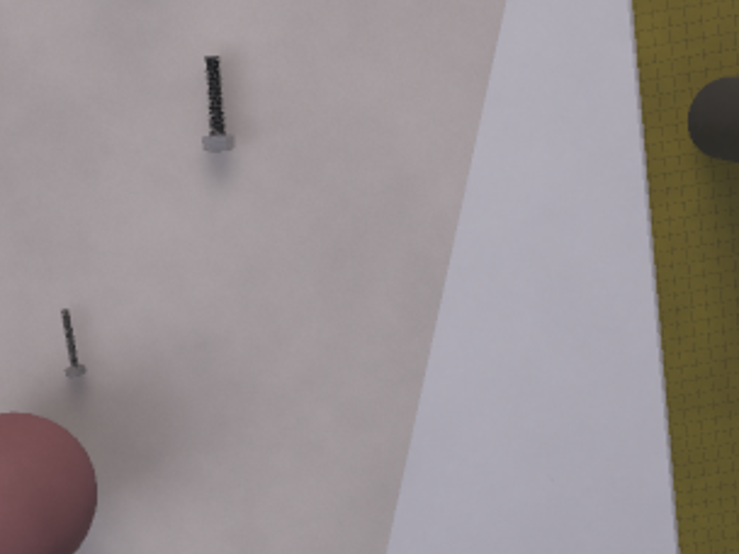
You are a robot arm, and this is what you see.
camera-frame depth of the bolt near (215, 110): 0.297 m.
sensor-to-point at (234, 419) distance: 0.328 m.
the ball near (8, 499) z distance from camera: 0.272 m.
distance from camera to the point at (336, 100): 0.306 m.
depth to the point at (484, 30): 0.305 m.
